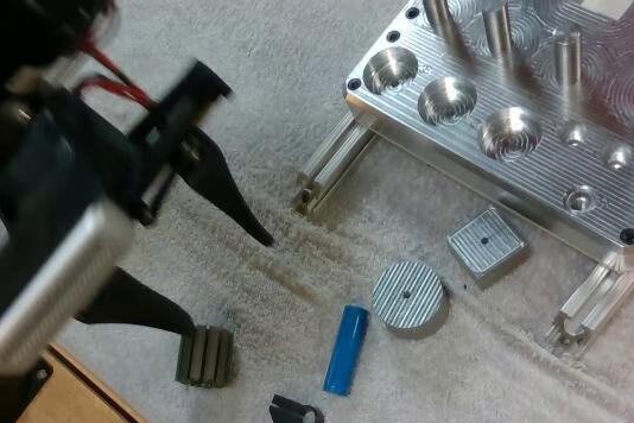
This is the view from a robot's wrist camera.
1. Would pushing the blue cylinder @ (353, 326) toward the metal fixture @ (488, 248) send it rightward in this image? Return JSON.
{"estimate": "yes"}
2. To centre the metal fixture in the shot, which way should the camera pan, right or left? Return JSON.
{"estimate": "right"}
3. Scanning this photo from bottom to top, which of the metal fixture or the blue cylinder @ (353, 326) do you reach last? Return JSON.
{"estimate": "the metal fixture"}
